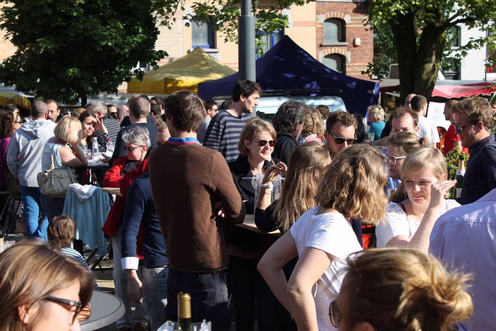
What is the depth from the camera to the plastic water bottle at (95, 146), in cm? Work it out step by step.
Edges: (93, 137), (93, 158)
Physical size across the line of sight ≈ 27.7 cm
Apparent size = 158 - 137 = 21 px
Focal length ≈ 630 px
Depth = focal length · physical size / apparent size = 630 · 27.7 / 21 = 831.0 cm
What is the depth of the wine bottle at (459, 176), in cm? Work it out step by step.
Edges: (463, 157), (456, 197)
Physical size across the line of sight ≈ 36.7 cm
Apparent size = √((463 - 456)² + (197 - 157)²) = 41 px
Depth = focal length · physical size / apparent size = 630 · 36.7 / 41 = 563.9 cm
